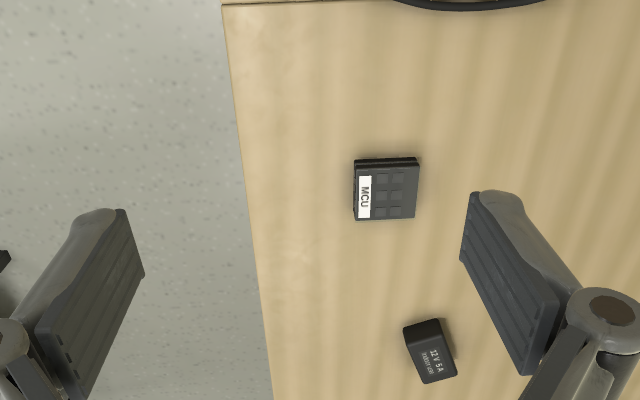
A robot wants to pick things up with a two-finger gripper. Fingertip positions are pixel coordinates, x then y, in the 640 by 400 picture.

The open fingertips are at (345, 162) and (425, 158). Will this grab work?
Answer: Yes

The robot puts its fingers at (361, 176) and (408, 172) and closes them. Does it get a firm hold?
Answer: No

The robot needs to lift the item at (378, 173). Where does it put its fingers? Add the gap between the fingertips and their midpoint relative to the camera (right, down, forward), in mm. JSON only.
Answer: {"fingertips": [[344, 188], [422, 185]], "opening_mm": 90, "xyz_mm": [73, -15, 526]}

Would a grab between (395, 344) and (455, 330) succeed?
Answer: Yes

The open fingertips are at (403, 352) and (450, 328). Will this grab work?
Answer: Yes

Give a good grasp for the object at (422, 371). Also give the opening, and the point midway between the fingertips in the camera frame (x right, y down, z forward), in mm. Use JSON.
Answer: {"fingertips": [[404, 353], [453, 339]], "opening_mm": 75, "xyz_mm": [161, 217, 678]}

